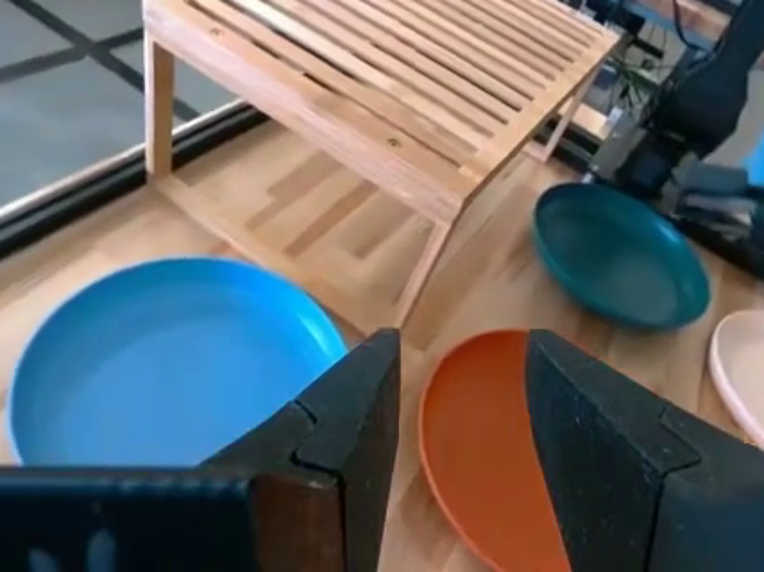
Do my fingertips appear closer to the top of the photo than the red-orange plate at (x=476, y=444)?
Yes.
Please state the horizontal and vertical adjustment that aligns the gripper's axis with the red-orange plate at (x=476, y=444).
Right: 0.031 metres; down: 0.216 metres.
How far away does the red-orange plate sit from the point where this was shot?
Around 0.419 metres.
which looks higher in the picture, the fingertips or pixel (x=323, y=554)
The fingertips.
